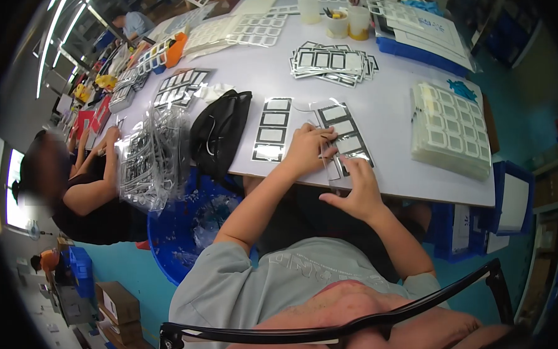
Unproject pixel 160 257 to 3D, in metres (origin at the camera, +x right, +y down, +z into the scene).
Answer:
(-0.580, 0.395, 0.740)

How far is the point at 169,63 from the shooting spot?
0.810m

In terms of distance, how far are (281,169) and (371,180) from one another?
0.679 feet

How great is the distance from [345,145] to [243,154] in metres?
0.278

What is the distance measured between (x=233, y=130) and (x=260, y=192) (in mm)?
225

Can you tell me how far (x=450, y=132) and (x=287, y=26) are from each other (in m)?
0.776

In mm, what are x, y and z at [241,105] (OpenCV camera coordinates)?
(-112, -205, 543)

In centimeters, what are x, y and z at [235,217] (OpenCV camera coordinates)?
(-10.3, 10.2, 44.4)

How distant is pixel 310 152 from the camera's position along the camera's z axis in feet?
1.425

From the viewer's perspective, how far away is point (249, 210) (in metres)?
0.431

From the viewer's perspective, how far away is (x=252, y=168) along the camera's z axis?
51.7 centimetres

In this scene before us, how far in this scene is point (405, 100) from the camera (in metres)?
0.478

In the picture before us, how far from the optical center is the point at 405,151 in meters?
0.434

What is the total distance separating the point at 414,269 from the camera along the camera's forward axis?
0.342 metres

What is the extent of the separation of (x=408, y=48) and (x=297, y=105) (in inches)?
19.56

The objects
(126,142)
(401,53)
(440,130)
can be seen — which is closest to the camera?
(440,130)

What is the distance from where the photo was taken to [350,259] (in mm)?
386

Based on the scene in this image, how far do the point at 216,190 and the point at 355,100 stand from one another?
3.154ft

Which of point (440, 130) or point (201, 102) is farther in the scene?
point (201, 102)

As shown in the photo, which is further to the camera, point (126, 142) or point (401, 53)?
point (126, 142)

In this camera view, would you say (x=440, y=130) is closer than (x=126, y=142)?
Yes

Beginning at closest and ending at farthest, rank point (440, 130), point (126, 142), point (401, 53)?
point (440, 130), point (401, 53), point (126, 142)

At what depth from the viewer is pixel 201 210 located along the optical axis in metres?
1.123
